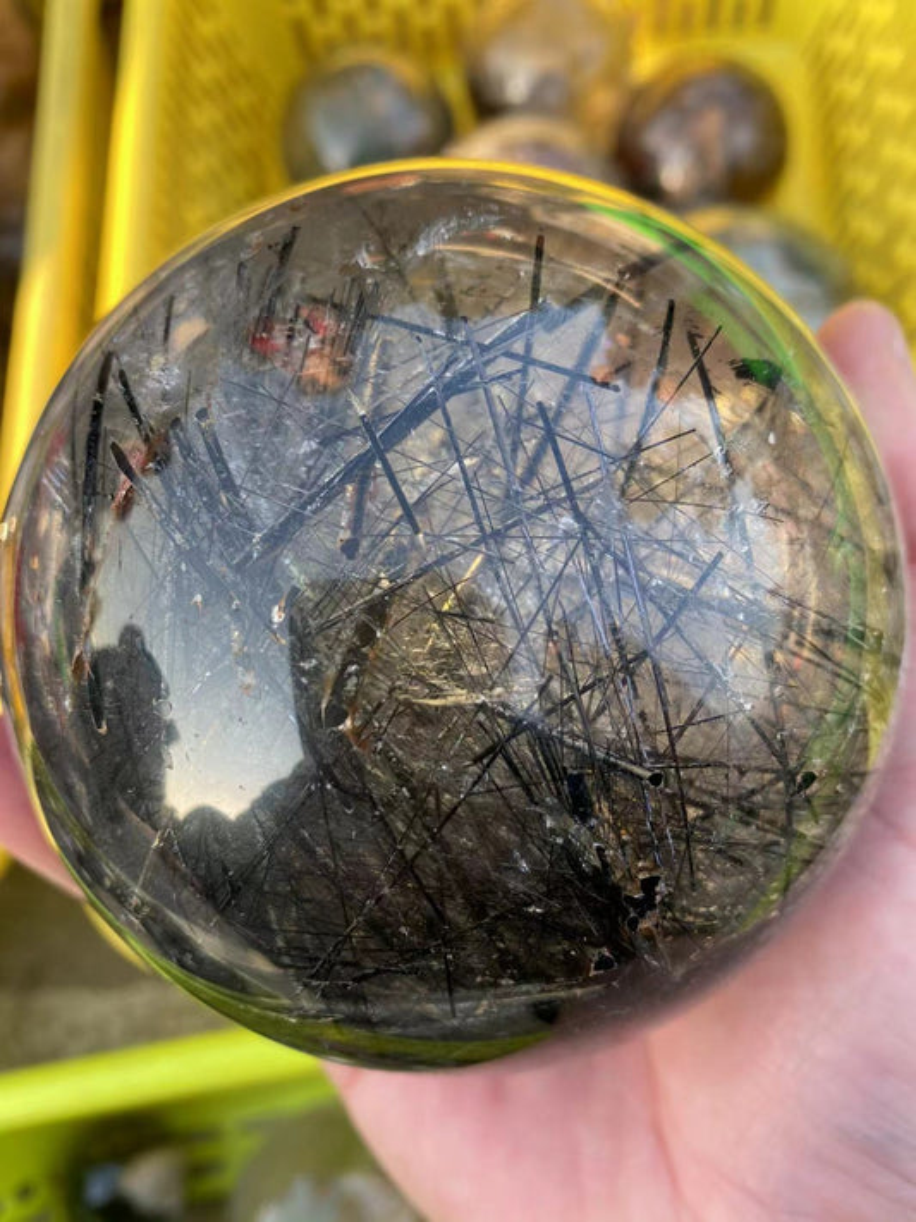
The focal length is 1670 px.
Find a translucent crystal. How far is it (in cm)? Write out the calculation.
Position in the image: (782, 258)
Opposite edges: (703, 208), (849, 299)
Size in the image = √((849 - 703)² + (299 - 208)²) = 172 px
Physical size ≈ 5.5 cm
Distance from the camera = focal length × physical size / size in the image = 1670 × 5.5 / 172 = 53.4 cm
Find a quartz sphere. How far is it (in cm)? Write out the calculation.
Position in the image: (533, 145)
Opposite edges: (451, 141), (609, 158)
Size in the image = √((609 - 451)² + (158 - 141)²) = 159 px
Physical size ≈ 5.2 cm
Distance from the camera = focal length × physical size / size in the image = 1670 × 5.2 / 159 = 54.6 cm
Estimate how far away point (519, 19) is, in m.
0.572
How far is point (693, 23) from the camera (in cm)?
65.2
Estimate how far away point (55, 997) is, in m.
0.595
